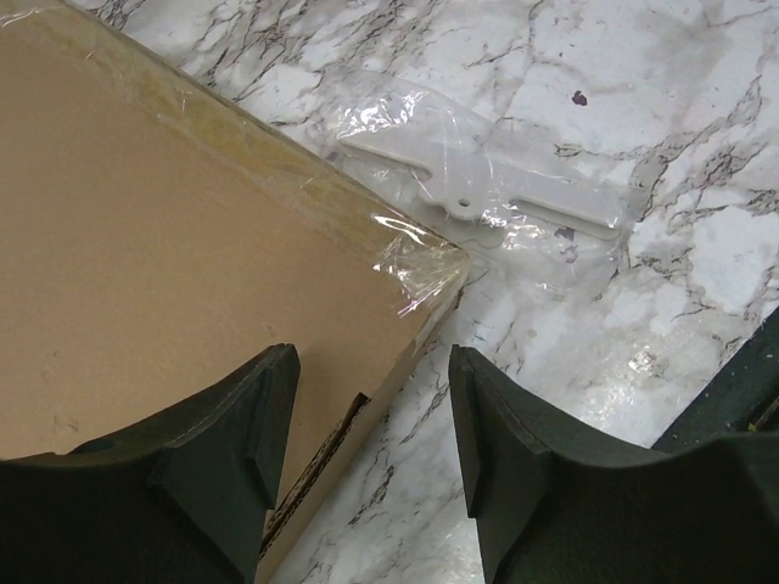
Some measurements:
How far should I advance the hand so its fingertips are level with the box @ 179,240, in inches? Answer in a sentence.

Counting only the direction the gripper points, the box @ 179,240 is ahead of the jaw tips by 1.9 in.

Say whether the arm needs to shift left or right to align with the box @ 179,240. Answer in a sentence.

To center on the box @ 179,240, the arm must translate left.

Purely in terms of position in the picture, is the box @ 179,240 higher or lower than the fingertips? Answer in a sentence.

In the picture, the box @ 179,240 appears higher than the fingertips.

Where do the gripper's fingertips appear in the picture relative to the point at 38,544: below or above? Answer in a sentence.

In the picture, the gripper's fingertips are above the point at 38,544.

